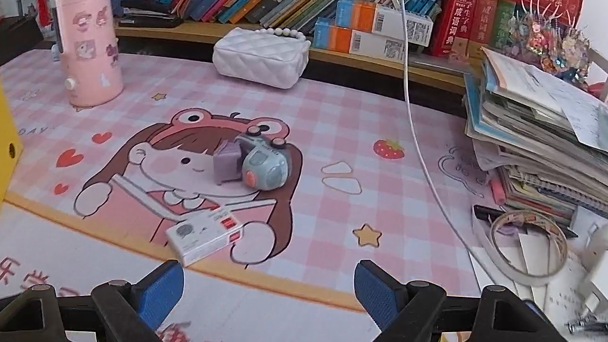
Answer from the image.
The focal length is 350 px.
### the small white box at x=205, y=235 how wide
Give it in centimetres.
3.5 centimetres

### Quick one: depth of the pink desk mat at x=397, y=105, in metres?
0.472 metres

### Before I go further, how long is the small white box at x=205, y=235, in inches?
2.1 inches

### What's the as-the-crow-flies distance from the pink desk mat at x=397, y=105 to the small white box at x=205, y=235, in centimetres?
34.8 centimetres

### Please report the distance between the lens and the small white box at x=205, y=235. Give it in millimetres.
263 millimetres

